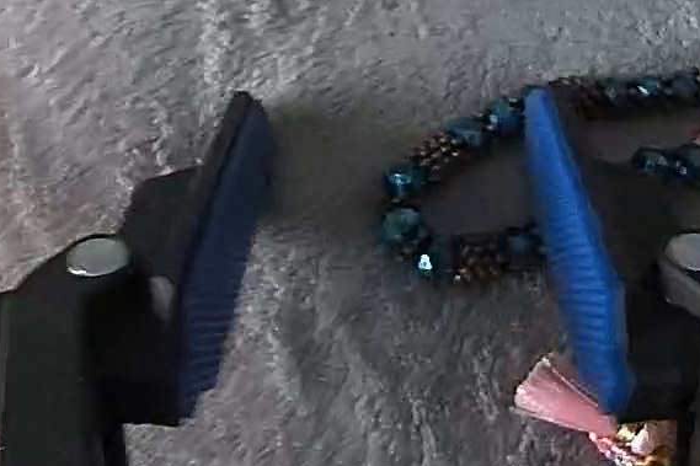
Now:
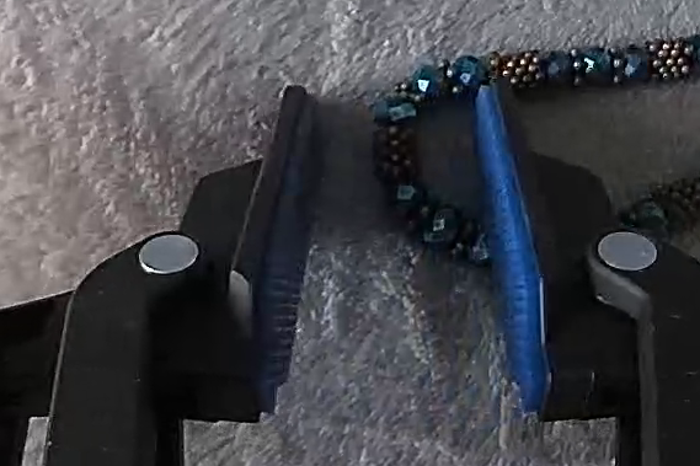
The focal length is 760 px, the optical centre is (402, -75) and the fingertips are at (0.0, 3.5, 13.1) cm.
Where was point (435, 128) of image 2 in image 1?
[304, 154]
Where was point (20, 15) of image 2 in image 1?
out of view
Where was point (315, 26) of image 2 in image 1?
[188, 58]
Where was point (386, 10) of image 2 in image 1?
[257, 40]
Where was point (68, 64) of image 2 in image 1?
out of view
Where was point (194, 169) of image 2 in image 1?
[69, 197]
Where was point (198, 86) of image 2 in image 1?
[73, 119]
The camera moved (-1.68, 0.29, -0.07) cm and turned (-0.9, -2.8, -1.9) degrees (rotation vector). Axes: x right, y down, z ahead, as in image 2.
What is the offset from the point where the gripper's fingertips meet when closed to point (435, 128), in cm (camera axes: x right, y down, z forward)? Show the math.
Match in image 1: (304, 154)
Lens distortion: small
Without the rotation = (304, 154) rotated by (0.9, 2.8, 1.9) degrees = (335, 137)
Disparity in x = 335 - 435 = -100 px
Pixels from centre = 335 - 402 = -67 px
Depth = (focal length * move right - pixels from centre * move ahead) / disparity = (760 * (-1.68) - (-67) * (-0.07)) / (-100) = (-1276.8 - 4.69) / (-100) = -1281.49 / (-100) = 12.8 cm
Right of the camera = (x - centre x) * depth / focal length = (435 - 402) * 12.8 / 760 = 0.6 cm
Down from the camera = (y - centre y) * depth / focal length = (128 - (-75)) * 12.8 / 760 = 3.4 cm
Offset = (right, down, depth) - fingertips = (0.6, 3.4, 12.8) - (0.0, 3.5, 13.1) = (0.6, -0.1, -0.3) cm
Is that point where the fingertips would close? yes
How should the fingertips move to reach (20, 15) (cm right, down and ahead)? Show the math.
Match in image 1: out of view, so can't triangulate
Estimated depth ~ 12.5 cm
Right of the camera ~ -6.9 cm
Down from the camera ~ 1.6 cm
Offset = (right, down, depth) - fingertips = (-6.9, 1.6, 12.5) - (0.0, 3.5, 13.1) = (-6.9, -1.9, -0.6) cm
Is that point where the fingertips would close? no
